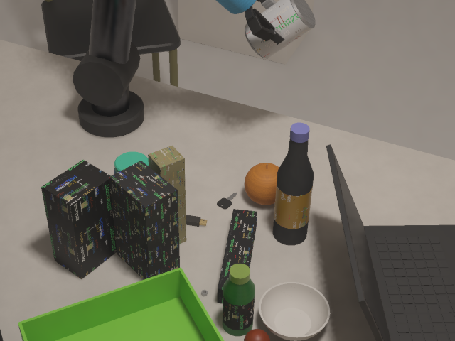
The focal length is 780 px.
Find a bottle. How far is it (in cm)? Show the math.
Location: (238, 301)
Edges: (222, 300), (254, 300)
Apparent size = 254 - 222 = 32 px
True size ~ 4.6 cm
Distance from the camera = focal length * true size / apparent size = 780 * 4.6 / 32 = 112.1 cm
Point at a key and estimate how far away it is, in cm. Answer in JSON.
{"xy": [226, 202], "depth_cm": 141.7}
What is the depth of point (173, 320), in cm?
120.8
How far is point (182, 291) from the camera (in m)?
1.224
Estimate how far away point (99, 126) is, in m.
1.541
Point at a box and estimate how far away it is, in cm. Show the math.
Location: (238, 244)
Edges: (224, 254), (250, 259)
Apparent size = sqrt((250 - 224)**2 + (259 - 254)**2) = 26 px
True size ~ 4.4 cm
Distance from the camera = focal length * true size / apparent size = 780 * 4.4 / 26 = 132.0 cm
